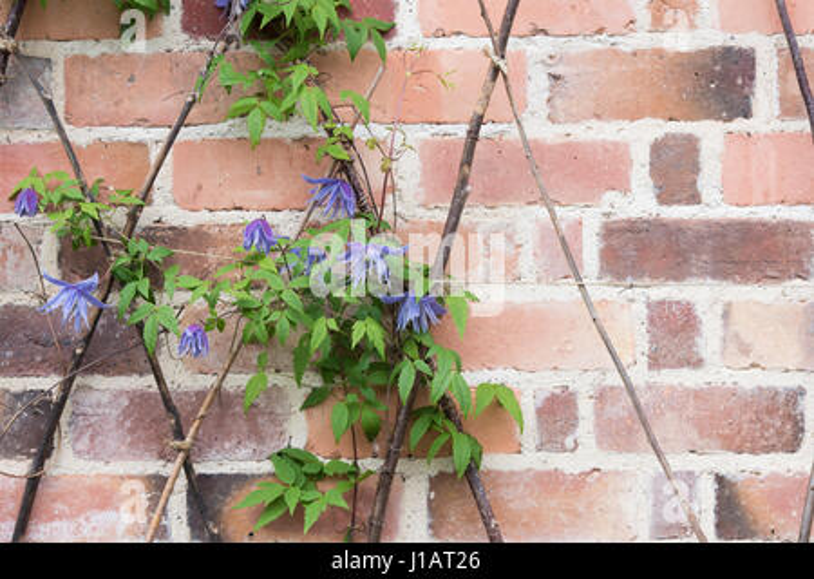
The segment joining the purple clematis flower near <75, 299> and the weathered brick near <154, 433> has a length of sixteen centimetres.
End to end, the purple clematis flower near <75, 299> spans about six centimetres.
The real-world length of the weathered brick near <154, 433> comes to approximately twenty-two centimetres.
